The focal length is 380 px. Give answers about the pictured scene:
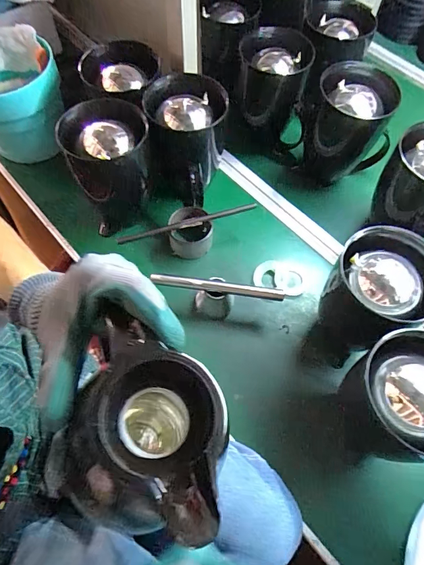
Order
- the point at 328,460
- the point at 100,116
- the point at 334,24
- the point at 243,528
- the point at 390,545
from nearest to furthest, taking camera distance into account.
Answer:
the point at 243,528, the point at 390,545, the point at 328,460, the point at 100,116, the point at 334,24

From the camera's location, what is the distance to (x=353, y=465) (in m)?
0.516

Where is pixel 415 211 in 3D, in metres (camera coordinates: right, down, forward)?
(0.307, -0.108, 0.568)

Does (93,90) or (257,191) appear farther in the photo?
(257,191)

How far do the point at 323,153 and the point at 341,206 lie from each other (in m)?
0.118

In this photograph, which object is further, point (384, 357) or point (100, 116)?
point (100, 116)

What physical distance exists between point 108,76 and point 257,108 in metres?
0.293

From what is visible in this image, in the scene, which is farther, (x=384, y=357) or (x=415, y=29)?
(x=415, y=29)

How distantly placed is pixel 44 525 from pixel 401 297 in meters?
0.514

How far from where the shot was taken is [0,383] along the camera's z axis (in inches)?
17.59

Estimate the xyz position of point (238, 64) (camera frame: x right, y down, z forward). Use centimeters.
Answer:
(4.8, -38.8, 67.3)

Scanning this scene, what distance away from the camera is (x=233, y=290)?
1.885 feet

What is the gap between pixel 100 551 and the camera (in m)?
0.420

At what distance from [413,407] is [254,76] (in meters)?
0.596

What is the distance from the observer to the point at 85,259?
0.268 meters

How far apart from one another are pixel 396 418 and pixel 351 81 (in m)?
0.540

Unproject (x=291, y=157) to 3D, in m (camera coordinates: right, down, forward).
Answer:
(0.166, -0.261, 0.791)

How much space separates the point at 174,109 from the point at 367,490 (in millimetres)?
626

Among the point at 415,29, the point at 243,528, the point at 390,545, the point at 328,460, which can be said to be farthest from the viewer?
the point at 415,29

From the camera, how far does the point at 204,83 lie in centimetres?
61.5

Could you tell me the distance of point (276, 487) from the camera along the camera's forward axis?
424mm

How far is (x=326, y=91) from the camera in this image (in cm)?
62.3

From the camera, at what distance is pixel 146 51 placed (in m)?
0.628
